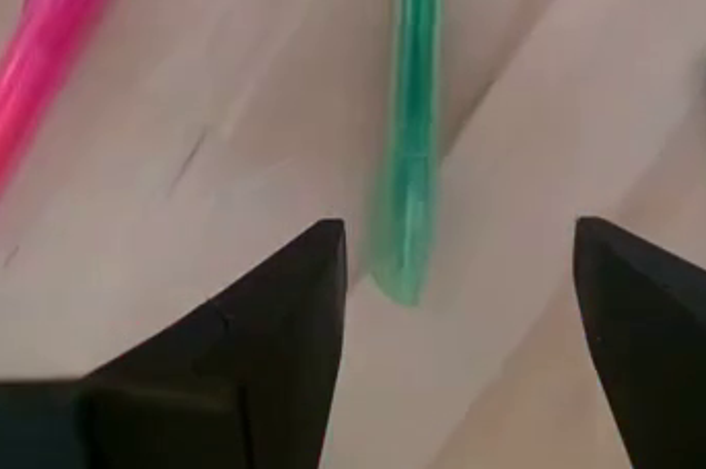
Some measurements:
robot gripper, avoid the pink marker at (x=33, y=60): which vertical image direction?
Down.
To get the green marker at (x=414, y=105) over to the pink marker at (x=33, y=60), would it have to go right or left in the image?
Left.
